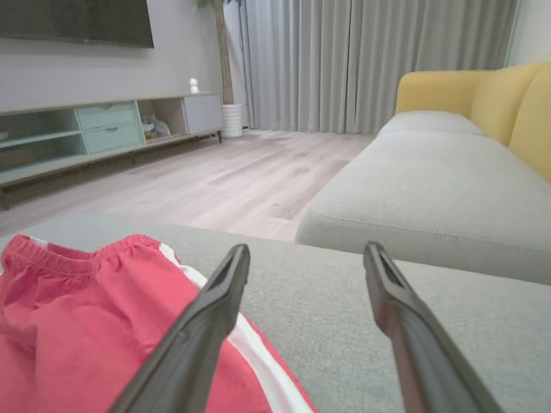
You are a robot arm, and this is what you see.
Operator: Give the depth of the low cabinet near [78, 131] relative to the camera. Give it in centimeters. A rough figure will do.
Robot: 188 centimeters
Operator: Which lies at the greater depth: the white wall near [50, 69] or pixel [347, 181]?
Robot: the white wall near [50, 69]
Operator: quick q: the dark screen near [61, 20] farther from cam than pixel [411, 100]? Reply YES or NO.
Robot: NO
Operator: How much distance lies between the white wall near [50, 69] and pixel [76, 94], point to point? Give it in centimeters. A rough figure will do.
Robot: 20 centimeters
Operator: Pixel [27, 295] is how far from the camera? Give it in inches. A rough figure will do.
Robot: 10 inches
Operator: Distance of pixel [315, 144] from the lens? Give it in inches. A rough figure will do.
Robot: 114 inches
